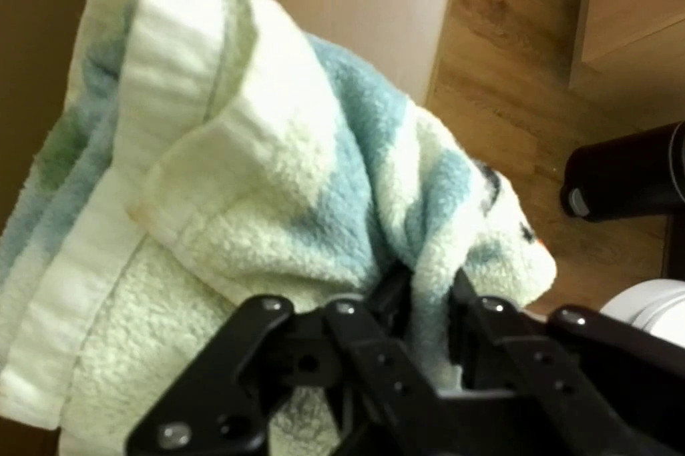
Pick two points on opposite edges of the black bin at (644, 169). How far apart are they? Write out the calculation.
Physical size ≈ 19.0 cm
Edge pixels: (647, 130), (654, 215)
Size in the image = √((654 − 647)² + (215 − 130)²) = 85 px
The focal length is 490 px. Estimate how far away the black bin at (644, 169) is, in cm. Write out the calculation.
Depth = focal length × physical size / size in the image = 490 × 19.0 / 85 = 109.5 cm
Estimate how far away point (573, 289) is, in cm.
123.6
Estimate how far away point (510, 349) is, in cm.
10.3
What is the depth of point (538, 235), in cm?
119.5
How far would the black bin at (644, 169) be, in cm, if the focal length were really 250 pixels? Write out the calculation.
Depth = focal length × physical size / size in the image = 250 × 19.0 / 85 = 55.9 cm
